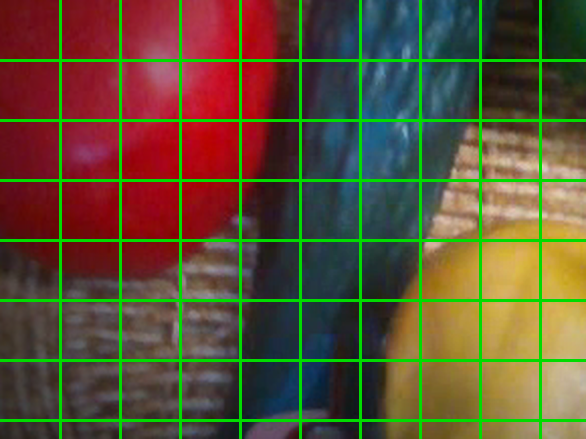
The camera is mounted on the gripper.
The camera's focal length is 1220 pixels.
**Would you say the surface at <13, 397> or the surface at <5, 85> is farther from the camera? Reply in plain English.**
From the camera's viewpoint, the farther of the surface at <13, 397> and the surface at <5, 85> is the surface at <13, 397>.

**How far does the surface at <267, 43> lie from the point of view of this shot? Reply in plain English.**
The surface at <267, 43> sits 21.7 centimeters from the camera.

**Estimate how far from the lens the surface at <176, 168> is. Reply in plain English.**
The depth of the surface at <176, 168> is 20.9 centimeters.

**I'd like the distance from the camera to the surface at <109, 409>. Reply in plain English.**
From the lens, the surface at <109, 409> is about 25.6 centimeters away.

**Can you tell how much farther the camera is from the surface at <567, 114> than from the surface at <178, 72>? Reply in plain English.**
The offset in depth of the surface at <567, 114> relative to the surface at <178, 72> is 4.5 centimeters.

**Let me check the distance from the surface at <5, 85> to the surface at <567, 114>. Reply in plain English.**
The distance from the surface at <5, 85> to the surface at <567, 114> is 11.3 centimeters.

